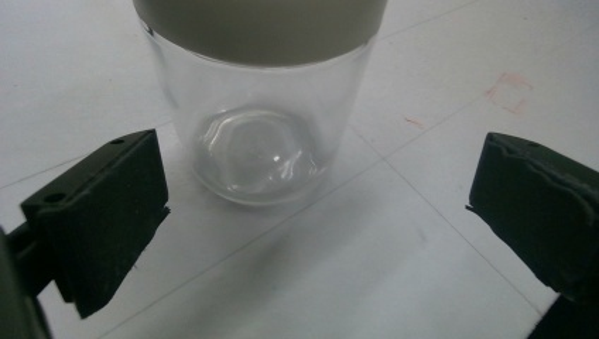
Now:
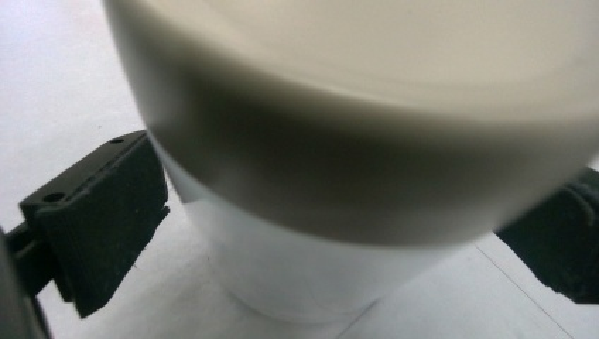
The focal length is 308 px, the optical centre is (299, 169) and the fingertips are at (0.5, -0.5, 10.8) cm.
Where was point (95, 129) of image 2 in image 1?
[105, 82]
